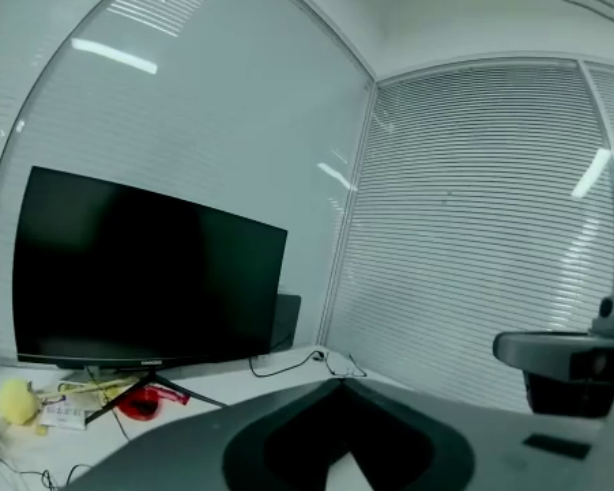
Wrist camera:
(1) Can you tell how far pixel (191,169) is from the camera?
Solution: 57.3 cm
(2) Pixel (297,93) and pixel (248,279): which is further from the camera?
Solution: Pixel (297,93)
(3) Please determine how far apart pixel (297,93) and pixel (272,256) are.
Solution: 70.6 cm
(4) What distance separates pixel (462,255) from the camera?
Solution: 63.8 cm
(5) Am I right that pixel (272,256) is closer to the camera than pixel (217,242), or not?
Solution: Nope
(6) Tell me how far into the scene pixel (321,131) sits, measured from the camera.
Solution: 90.2 cm
